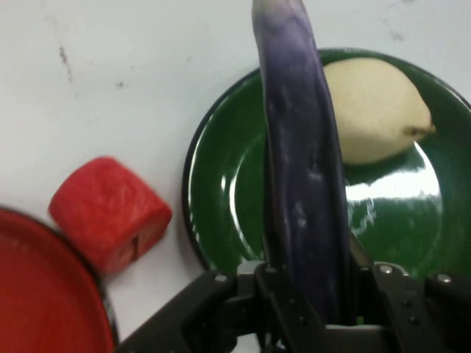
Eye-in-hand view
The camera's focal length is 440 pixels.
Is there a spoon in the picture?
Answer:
No, there is no spoon in view.
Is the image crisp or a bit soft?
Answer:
The image is a bit soft and slightly blurry.
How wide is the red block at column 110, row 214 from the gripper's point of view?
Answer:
approx. 75mm
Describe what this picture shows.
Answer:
A black gripper holds a long purple eggplant above a green plate with a pale yellow pear-like item on it, beside a red block and part of a red dish on a white surface.
